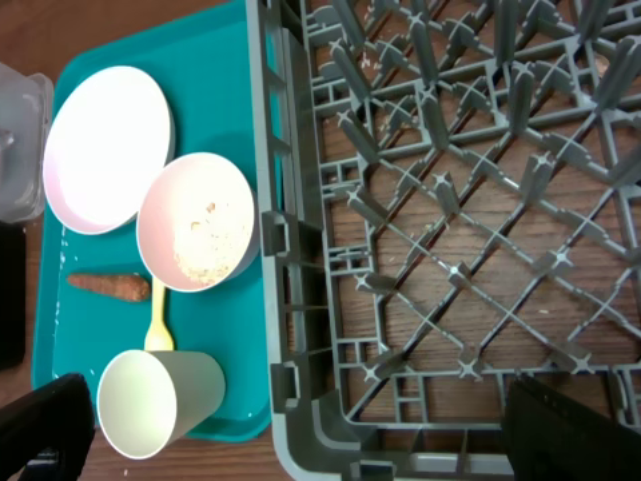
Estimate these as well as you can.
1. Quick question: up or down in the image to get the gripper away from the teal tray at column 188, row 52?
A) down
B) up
A
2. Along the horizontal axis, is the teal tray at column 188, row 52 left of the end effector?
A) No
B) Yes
B
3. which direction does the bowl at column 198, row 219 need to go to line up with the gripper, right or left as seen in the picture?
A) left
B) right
B
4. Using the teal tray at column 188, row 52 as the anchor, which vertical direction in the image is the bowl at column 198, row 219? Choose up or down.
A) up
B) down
B
